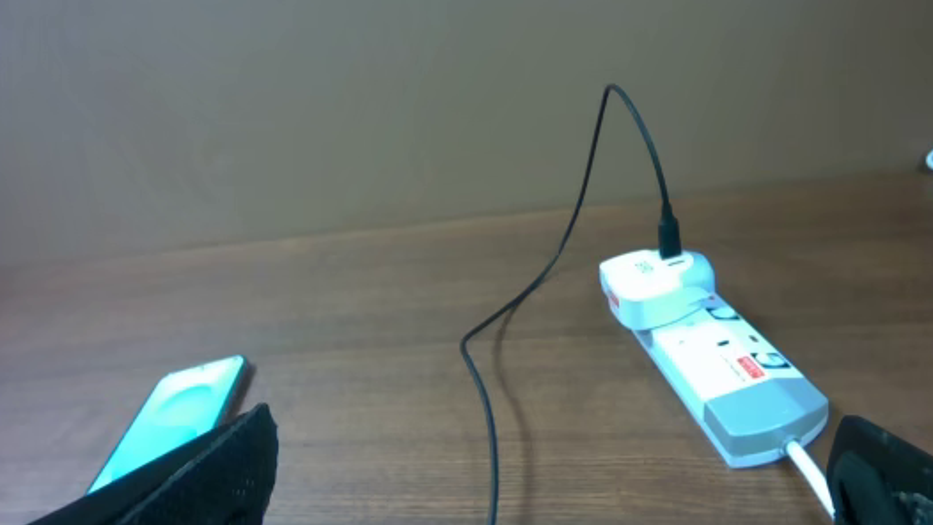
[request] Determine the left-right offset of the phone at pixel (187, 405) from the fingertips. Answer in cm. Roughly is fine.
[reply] I'd say 26 cm to the left.
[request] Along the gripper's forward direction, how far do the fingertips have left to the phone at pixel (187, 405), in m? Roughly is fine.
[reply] About 0.25 m, forward only.
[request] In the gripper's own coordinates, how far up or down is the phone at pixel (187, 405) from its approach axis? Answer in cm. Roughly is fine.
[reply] It's 21 cm down.
